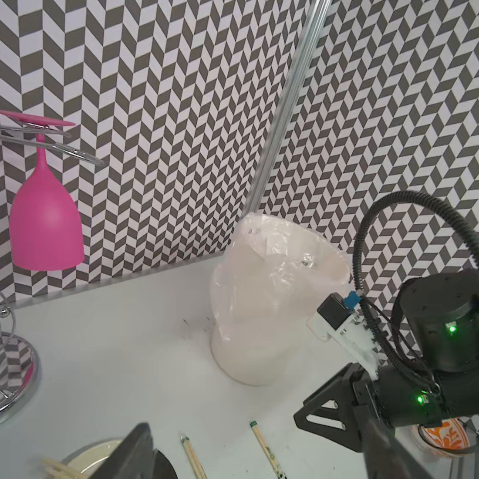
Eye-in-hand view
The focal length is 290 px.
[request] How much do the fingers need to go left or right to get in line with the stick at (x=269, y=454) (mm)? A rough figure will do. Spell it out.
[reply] Right thirty-seven millimetres.
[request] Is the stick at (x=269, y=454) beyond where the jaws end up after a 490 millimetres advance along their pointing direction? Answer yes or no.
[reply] No.
